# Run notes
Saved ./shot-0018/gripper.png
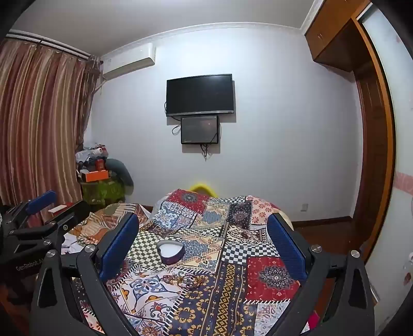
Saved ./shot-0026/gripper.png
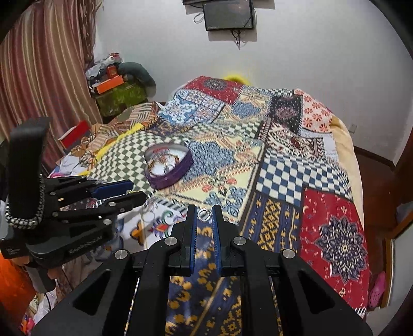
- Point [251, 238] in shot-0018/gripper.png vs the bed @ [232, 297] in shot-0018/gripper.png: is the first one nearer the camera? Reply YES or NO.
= NO
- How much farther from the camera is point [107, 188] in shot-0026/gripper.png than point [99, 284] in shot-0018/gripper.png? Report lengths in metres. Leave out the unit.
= 0.123
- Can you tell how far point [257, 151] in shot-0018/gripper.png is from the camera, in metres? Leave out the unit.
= 1.589
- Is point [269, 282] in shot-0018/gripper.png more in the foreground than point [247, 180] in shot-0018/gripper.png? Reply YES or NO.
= YES
